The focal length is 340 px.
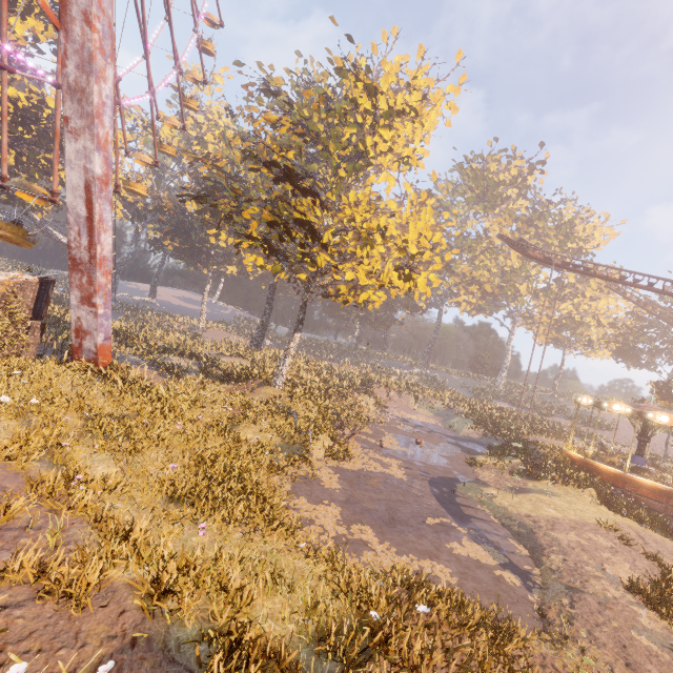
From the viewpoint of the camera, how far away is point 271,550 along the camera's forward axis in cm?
698

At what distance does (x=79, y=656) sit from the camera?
151 inches

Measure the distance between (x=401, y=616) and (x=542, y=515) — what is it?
10395 millimetres

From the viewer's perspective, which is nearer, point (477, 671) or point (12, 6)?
point (477, 671)

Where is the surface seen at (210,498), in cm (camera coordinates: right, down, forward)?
(-317, 410, 850)

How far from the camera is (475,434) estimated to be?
92.4 ft

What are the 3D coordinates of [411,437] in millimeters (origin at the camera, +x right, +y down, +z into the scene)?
(5034, 6795, 22531)

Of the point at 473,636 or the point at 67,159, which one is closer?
the point at 473,636

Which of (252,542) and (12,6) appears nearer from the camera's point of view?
(252,542)

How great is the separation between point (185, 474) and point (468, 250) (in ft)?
174

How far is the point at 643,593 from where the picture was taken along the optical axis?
26.8 feet

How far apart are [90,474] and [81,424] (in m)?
3.09

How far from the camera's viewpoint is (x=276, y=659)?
13.3 feet

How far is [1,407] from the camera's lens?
9.45 meters

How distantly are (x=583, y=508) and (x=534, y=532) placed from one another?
544 cm

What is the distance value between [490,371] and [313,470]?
52.4m

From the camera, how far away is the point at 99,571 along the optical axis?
16.9 ft

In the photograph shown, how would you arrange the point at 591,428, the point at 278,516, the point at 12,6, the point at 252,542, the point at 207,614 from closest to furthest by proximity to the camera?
the point at 207,614 < the point at 252,542 < the point at 278,516 < the point at 12,6 < the point at 591,428

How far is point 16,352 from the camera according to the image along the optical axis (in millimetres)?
14047

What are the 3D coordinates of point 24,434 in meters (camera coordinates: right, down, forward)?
(-8.20, 2.59, 8.85)

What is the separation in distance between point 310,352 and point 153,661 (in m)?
58.3

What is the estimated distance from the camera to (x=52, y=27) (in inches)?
1302

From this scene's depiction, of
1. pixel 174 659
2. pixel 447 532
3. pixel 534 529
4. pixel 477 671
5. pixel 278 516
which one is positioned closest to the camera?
pixel 174 659
